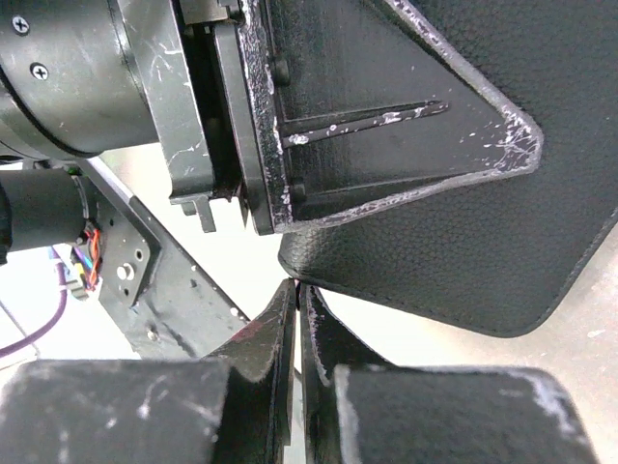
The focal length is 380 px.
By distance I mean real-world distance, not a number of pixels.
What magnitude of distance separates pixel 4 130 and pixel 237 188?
0.206ft

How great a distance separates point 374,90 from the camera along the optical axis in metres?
0.092

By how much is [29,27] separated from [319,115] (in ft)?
0.214

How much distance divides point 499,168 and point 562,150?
0.081 feet

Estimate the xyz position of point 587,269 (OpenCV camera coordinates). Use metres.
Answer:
(0.105, 0.013, 0.141)

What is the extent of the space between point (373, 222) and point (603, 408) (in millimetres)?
119

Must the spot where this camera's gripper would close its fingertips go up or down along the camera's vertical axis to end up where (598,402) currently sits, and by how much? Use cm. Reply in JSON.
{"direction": "down", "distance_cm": 4.5}

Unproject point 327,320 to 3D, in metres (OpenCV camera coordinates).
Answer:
(0.005, 0.023, 0.101)

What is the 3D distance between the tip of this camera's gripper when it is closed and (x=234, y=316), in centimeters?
11.7

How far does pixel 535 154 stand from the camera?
0.105m

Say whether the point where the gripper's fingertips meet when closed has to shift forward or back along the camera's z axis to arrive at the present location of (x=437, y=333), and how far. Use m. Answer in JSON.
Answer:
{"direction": "forward", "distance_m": 0.029}

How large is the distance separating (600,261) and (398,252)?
0.258 feet

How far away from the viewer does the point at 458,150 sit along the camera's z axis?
10.3 cm

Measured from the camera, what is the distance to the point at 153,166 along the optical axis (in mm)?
274

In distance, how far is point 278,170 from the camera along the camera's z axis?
0.277 ft

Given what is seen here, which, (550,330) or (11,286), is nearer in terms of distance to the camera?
(550,330)

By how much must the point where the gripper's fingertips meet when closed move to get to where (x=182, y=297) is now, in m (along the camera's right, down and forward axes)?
(-0.089, 0.025, 0.128)

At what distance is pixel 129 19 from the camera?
0.071 m

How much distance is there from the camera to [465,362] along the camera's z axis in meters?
0.173

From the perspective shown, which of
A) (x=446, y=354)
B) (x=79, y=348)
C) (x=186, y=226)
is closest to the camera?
(x=446, y=354)

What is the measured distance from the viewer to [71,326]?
1.261ft

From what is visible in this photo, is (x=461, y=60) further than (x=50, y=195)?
No

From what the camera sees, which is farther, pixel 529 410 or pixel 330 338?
pixel 330 338

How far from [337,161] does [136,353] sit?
0.974 feet

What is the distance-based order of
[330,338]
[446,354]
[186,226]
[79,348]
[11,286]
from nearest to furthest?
[330,338], [446,354], [186,226], [79,348], [11,286]

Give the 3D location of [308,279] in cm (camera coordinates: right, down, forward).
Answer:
(0.0, 1.6, 13.5)

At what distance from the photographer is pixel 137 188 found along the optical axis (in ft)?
0.947
